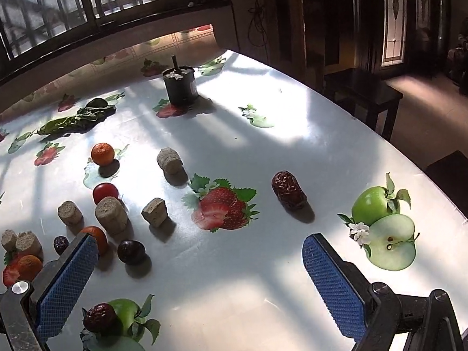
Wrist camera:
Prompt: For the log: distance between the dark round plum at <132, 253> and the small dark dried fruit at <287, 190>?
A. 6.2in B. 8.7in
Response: A

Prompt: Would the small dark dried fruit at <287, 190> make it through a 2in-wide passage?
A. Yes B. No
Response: A

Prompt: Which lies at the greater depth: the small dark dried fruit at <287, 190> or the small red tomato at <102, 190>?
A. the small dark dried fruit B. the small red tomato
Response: B

